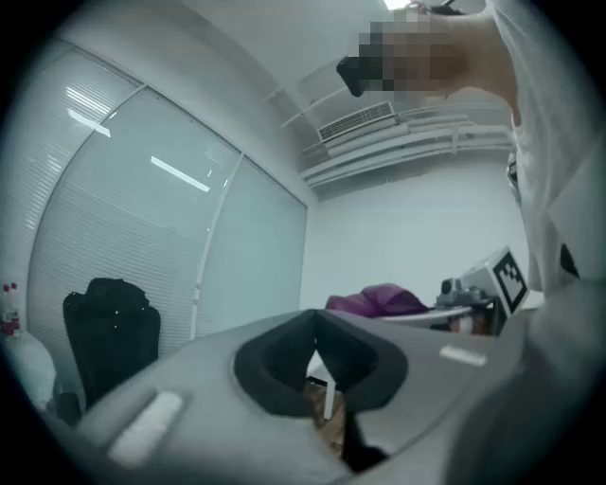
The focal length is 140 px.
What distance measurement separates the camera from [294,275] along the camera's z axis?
5.517 feet

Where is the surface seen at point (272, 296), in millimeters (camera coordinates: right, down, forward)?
(-358, 549, 1355)

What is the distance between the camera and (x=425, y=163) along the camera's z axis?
1529mm

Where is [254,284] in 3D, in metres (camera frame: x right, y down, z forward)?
(-0.485, 0.392, 1.214)

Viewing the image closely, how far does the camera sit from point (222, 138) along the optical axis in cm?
103.3

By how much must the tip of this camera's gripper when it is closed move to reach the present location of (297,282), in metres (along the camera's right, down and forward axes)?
(-0.132, 0.453, 1.589)

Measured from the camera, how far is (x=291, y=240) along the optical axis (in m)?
1.705

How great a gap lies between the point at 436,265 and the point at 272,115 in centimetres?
267.4

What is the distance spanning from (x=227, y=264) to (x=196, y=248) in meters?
0.270

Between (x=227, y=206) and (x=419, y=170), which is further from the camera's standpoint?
(x=419, y=170)

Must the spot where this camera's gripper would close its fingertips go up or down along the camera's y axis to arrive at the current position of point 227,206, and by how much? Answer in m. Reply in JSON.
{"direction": "up", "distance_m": 0.350}

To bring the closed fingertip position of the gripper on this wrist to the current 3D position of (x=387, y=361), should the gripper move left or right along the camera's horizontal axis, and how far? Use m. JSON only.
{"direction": "right", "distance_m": 0.023}

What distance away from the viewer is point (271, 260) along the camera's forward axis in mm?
1415

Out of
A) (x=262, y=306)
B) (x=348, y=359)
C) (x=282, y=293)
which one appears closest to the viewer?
(x=348, y=359)

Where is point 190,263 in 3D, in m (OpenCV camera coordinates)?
(-0.798, 0.153, 0.808)

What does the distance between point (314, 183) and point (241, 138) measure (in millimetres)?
1192

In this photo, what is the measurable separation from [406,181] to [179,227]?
2.434 metres

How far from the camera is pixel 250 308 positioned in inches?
44.80

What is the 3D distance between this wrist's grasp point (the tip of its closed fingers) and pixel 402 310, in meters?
0.080

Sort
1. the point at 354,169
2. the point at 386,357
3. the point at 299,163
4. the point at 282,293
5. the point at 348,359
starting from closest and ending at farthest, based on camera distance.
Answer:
the point at 386,357 → the point at 348,359 → the point at 282,293 → the point at 354,169 → the point at 299,163

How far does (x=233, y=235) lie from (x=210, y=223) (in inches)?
8.34

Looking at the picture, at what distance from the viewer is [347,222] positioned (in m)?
1.863

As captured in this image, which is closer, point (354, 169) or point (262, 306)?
point (262, 306)

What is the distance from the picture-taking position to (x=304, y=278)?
1778mm

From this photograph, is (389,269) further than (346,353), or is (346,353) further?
(389,269)

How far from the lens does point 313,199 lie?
7.328ft

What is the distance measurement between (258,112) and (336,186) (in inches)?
62.73
